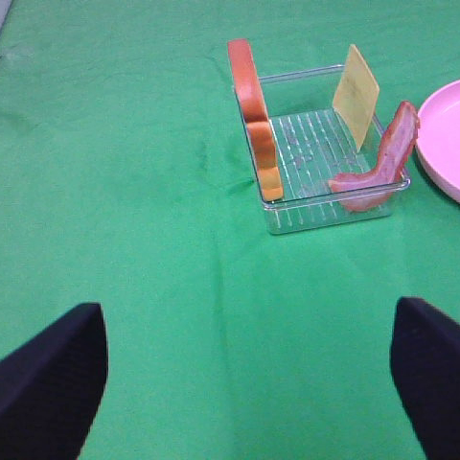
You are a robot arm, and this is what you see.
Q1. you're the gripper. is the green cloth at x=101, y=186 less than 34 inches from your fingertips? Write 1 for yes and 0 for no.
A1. 1

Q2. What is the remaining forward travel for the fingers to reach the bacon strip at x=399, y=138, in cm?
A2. 31.7

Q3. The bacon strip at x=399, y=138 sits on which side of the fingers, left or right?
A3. right

